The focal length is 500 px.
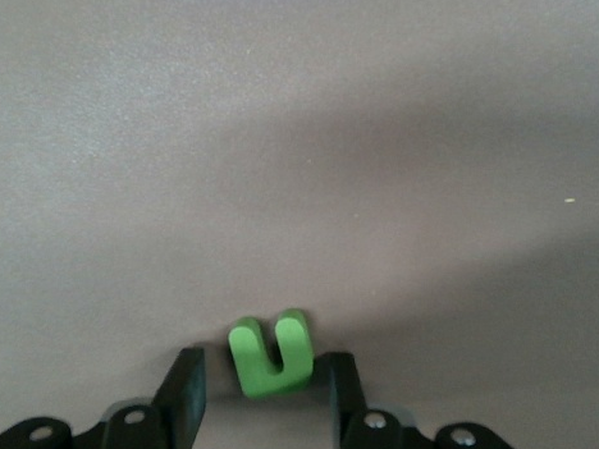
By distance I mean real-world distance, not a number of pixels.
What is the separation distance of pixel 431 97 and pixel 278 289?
73 millimetres

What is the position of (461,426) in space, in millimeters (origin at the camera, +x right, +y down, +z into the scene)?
(36, 45, 112)

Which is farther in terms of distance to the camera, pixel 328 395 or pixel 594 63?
pixel 328 395

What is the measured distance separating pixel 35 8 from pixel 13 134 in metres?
0.039

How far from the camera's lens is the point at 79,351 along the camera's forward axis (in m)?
0.165

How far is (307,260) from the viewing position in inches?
5.98

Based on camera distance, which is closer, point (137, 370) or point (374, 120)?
point (374, 120)

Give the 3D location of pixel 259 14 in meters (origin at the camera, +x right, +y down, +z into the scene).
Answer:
(-0.012, -0.060, 0.138)

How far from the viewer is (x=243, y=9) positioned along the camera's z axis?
0.454ft

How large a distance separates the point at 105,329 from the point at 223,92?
8.6cm

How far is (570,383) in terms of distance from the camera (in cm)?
15.2

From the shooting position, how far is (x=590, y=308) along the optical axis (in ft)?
0.482

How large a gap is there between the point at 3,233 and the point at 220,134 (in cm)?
7.9

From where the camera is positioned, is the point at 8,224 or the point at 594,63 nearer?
the point at 594,63

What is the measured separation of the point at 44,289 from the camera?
0.162 meters

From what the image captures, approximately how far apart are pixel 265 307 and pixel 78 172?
2.82 inches

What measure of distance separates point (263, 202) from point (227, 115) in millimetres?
28

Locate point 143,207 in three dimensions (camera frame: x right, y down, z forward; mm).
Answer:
(-48, -5, 153)

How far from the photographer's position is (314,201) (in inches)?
5.82

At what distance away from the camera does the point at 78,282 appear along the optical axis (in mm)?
160

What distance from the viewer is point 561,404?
0.504 ft
